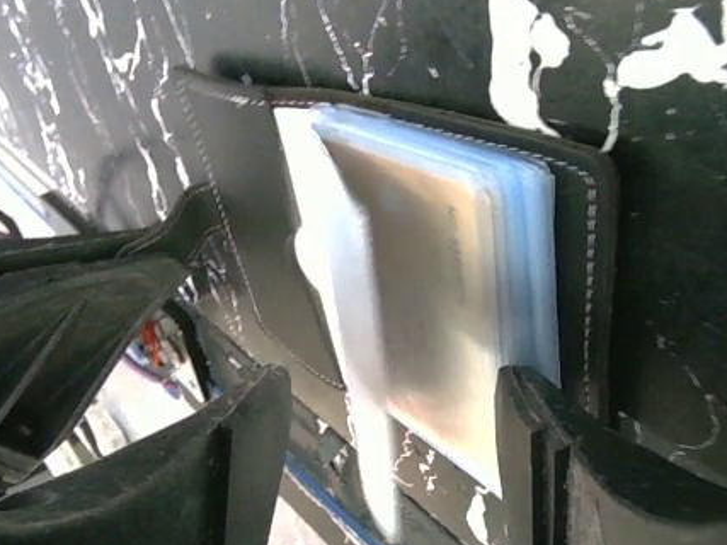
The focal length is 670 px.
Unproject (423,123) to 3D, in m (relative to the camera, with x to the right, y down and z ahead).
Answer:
(0.013, -0.032, 0.147)

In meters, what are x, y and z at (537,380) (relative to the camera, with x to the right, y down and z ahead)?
(0.034, 0.021, 0.129)

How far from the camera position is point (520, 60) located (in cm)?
12.1

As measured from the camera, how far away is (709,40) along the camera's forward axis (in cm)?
9.3

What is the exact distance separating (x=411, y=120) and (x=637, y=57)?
0.186 feet

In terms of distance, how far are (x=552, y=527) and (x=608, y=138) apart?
2.61 inches

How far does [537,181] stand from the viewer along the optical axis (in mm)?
119

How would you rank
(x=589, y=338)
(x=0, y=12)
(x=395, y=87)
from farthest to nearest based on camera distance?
(x=0, y=12), (x=395, y=87), (x=589, y=338)

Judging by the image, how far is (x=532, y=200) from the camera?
12.0 cm

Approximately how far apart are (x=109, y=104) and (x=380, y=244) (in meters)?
0.193

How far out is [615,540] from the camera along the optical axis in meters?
0.071

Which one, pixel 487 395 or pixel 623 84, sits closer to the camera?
pixel 623 84

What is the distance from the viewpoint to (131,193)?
342mm

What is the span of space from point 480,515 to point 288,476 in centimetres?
16.8

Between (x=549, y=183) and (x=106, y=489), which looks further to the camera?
(x=549, y=183)

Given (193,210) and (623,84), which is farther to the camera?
(193,210)

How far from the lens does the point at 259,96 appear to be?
7.21 inches

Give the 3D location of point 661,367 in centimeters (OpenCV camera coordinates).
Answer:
(5.9, 1.9, 12.8)

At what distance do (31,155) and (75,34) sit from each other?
0.210 m

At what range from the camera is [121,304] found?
229 mm

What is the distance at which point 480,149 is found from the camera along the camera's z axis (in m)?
0.130

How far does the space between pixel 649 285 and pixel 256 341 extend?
0.209 m

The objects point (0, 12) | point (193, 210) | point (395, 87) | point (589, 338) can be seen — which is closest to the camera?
point (589, 338)
